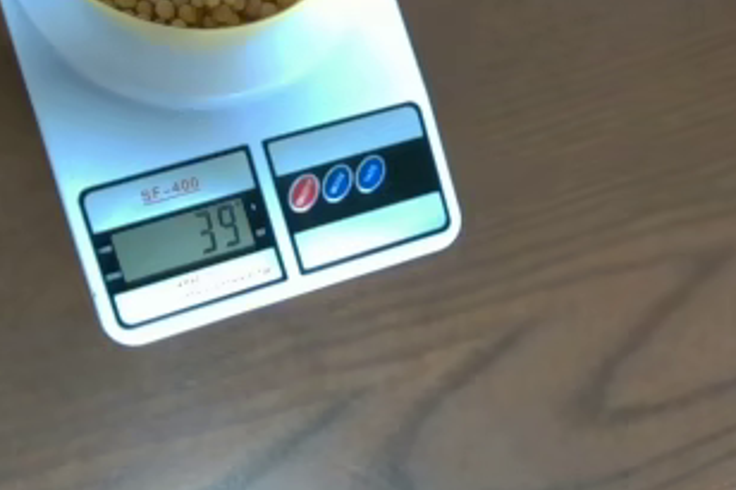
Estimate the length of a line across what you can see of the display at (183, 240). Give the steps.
Real size ≈ 5.1 cm
Endpoints: (119, 259), (248, 222)
Apparent size = √((248 - 119)² + (259 - 222)²) = 134 px
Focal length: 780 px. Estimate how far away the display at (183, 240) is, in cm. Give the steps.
Distance = focal length × real size / apparent size = 780 × 5.1 / 134 = 29.7 cm
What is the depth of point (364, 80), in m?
0.317
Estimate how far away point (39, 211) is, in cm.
30.9
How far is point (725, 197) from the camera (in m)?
0.373
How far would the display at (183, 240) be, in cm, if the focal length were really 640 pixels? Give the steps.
Distance = focal length × real size / apparent size = 640 × 5.1 / 134 = 24.4 cm
